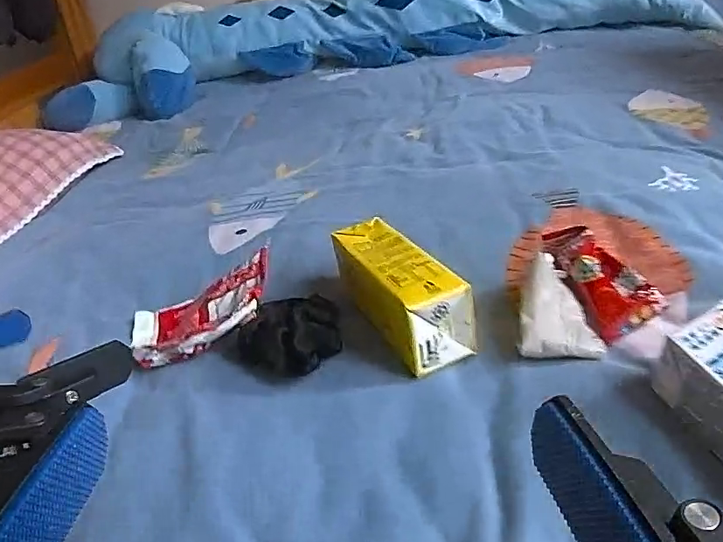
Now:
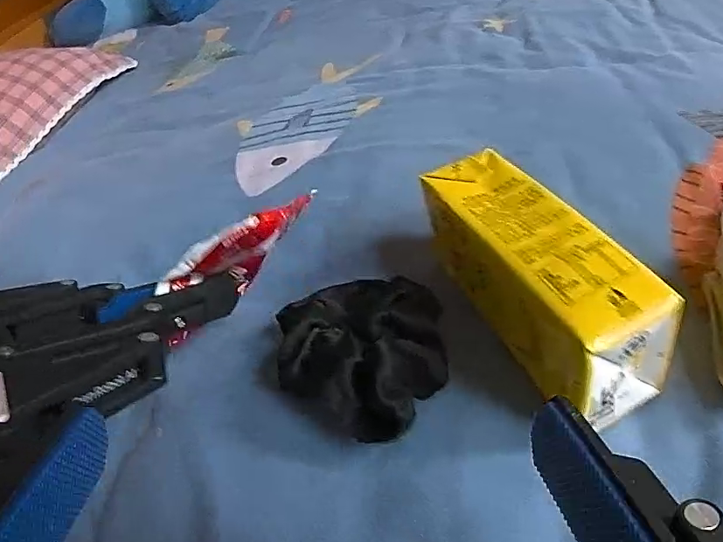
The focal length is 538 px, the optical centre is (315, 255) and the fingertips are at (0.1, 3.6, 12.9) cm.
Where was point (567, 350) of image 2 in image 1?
[400, 315]
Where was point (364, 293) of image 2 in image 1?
[291, 302]
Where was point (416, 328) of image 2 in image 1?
[321, 318]
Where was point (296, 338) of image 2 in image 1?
[250, 323]
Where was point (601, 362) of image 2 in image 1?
[418, 319]
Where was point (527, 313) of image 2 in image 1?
[381, 300]
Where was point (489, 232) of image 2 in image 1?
[364, 259]
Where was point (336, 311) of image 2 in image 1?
[273, 311]
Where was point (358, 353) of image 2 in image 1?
[284, 326]
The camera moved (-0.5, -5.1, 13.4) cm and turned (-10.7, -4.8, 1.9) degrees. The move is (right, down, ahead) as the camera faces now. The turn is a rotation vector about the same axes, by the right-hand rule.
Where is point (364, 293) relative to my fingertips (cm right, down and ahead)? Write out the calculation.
In image 1: (291, 302)
Lens distortion: small
Without the rotation = (291, 302) rotated by (10.7, 4.8, -1.9) degrees = (336, 201)
Shift in y = 201 - 293 = -92 px
Pixels from centre = 201 - 255 = -54 px
Depth = (focal length × move down - pixels from centre × move ahead) / shift = (538 × (-5.1) - (-54) × 13.4) / (-92) = (-2743.8 - (-723.6)) / (-92) = -2020.2 / (-92) = 22.0 cm
Right of the camera = (x - centre x) × depth / focal length = (364 - 315) × 22.0 / 538 = 2.0 cm
Down from the camera = (y - centre y) × depth / focal length = (293 - 255) × 22.0 / 538 = 1.6 cm
Offset = (right, down, depth) - fingertips = (2.0, 1.6, 22.0) - (0.1, 3.6, 12.9) = (1.9, -2.0, 9.1) cm
Between the fingers? no
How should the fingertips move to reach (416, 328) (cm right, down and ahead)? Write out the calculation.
In image 1: (321, 318)
Lens distortion: small
Without the rotation = (321, 318) rotated by (10.7, 4.8, -1.9) degrees = (367, 216)
Shift in y = 216 - 328 = -112 px
Pixels from centre = 216 - 255 = -39 px
Depth = (focal length × move down - pixels from centre × move ahead) / shift = (538 × (-5.1) - (-39) × 13.4) / (-112) = (-2743.8 - (-522.6)) / (-112) = -2221.2 / (-112) = 19.8 cm
Right of the camera = (x - centre x) × depth / focal length = (416 - 315) × 19.8 / 538 = 3.7 cm
Down from the camera = (y - centre y) × depth / focal length = (328 - 255) × 19.8 / 538 = 2.7 cm
Offset = (right, down, depth) - fingertips = (3.7, 2.7, 19.8) - (0.1, 3.6, 12.9) = (3.6, -0.9, 6.9) cm
Between the fingers? no
